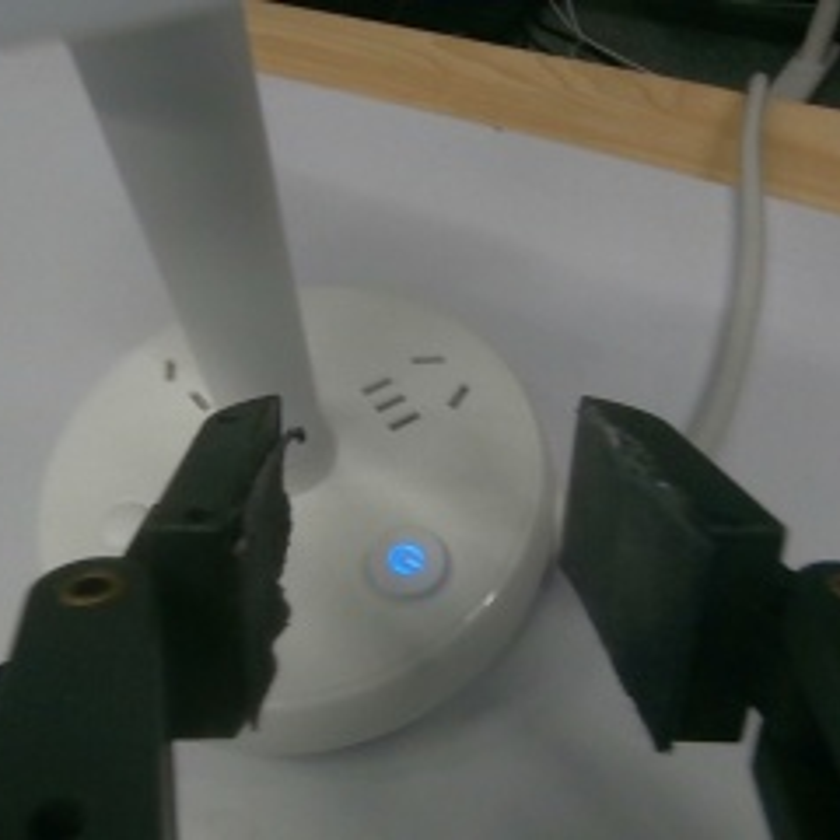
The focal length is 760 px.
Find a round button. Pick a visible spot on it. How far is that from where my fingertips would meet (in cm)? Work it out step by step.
Where the fingertips would meet: pixel (412, 464), depth ≈ 11.2 cm
Round button: pixel (407, 561), depth ≈ 15.0 cm
Forward = object depth − fingertip depth = 15.0 − 11.2 = 3.8 cm
Right of the fingertips ≈ 0.2 cm
Down from the fingertips ≈ 2.1 cm
Straight-line distance = √(forward² + right² + down²) = √(3.8² + 0.2² + 2.1²) = 4.3 cm
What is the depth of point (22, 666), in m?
0.061
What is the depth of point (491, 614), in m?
0.146
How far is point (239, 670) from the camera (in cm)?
7.7
